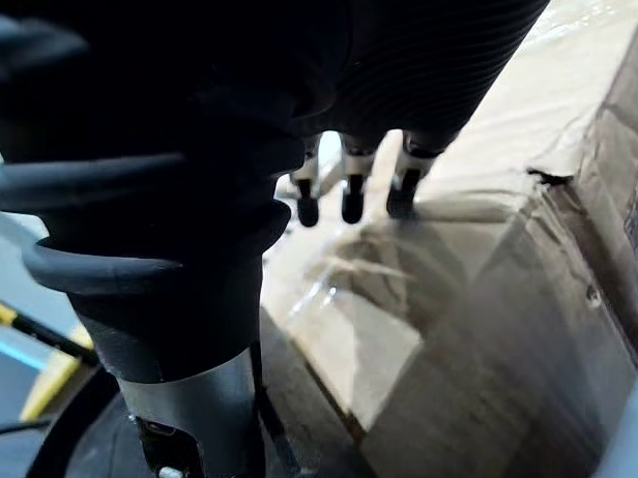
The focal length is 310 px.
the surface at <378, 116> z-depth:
84mm
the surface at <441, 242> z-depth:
125mm
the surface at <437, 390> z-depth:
100mm
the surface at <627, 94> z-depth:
134mm
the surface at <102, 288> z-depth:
51mm
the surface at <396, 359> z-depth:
102mm
